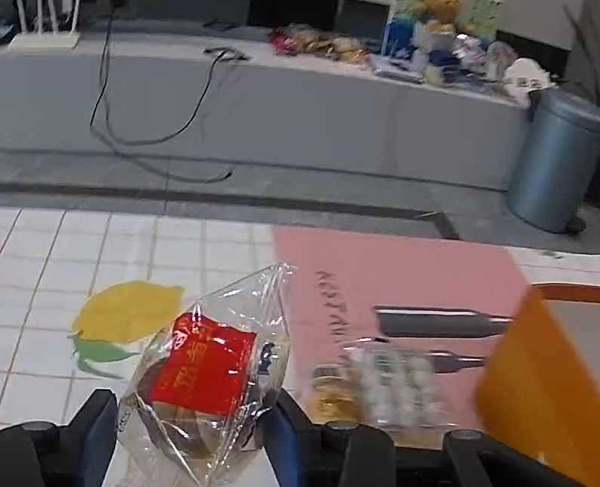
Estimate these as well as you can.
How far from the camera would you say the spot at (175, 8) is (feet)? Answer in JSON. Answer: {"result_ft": 5.2}
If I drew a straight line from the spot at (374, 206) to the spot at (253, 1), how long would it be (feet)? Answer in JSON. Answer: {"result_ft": 2.4}
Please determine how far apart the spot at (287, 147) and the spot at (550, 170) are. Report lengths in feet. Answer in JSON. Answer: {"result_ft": 2.6}
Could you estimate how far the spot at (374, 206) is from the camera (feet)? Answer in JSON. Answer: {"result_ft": 5.1}
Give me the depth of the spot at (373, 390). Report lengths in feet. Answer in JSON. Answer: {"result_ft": 1.2}
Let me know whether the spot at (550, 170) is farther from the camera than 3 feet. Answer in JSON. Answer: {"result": true}
